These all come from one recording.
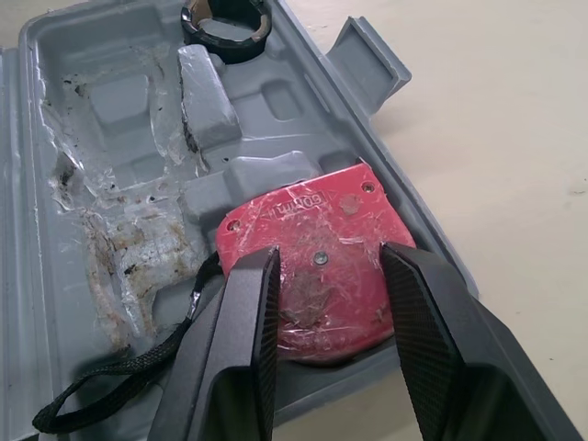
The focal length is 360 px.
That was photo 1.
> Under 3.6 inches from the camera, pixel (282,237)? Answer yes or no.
no
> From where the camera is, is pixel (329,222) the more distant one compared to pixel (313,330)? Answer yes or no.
yes
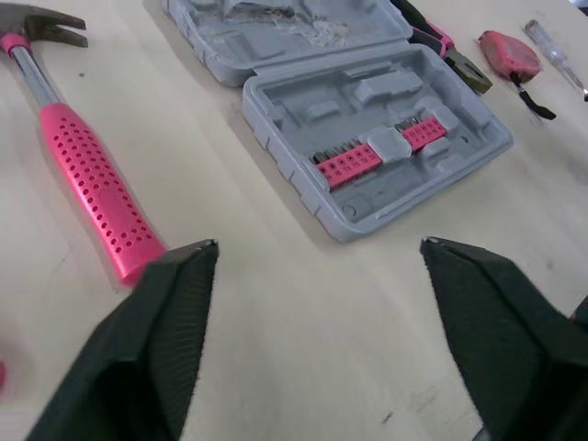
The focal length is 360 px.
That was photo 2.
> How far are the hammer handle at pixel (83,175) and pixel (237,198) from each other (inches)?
2.9 inches
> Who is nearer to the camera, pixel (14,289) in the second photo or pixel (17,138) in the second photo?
pixel (14,289) in the second photo
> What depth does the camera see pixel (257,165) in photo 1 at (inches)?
5.3 inches
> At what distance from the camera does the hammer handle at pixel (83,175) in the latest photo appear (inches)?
6.5 inches
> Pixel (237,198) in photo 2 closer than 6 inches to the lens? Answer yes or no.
no
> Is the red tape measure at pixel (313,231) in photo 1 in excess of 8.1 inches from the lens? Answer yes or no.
no
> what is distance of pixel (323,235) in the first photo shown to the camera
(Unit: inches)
4.6 inches
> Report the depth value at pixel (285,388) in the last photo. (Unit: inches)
6.3 inches
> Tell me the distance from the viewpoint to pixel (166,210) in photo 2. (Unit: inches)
7.2 inches
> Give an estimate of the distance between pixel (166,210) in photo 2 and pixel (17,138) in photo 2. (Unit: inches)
3.1 inches
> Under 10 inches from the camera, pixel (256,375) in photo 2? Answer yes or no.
yes
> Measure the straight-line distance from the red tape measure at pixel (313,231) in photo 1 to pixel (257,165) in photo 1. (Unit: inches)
1.4 inches
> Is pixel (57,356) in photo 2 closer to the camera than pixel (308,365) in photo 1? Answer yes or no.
no
